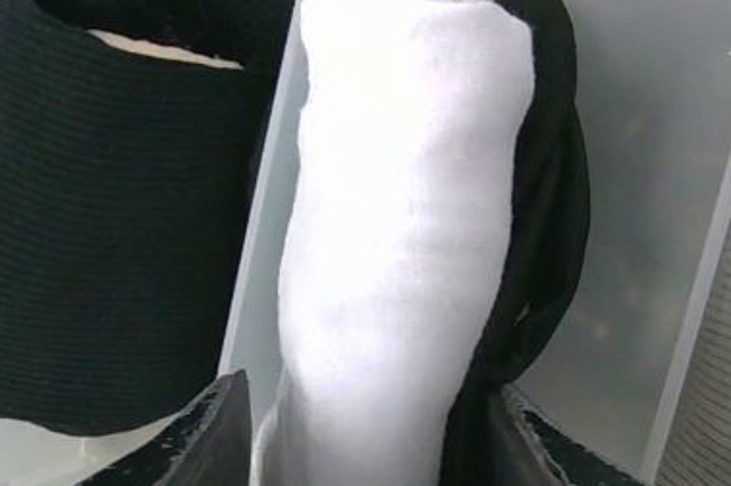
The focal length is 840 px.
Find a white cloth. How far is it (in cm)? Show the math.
Location: (415, 45)
Opposite edges: (281, 306), (482, 325)
Size in pixels = sqrt((482 - 281)**2 + (325 - 306)**2) = 202 px
Real size ~ 3.0 cm
Distance from the camera = focal length * real size / size in pixels = 840 * 3.0 / 202 = 12.5 cm
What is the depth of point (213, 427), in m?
0.115
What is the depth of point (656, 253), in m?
0.173
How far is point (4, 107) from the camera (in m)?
0.156
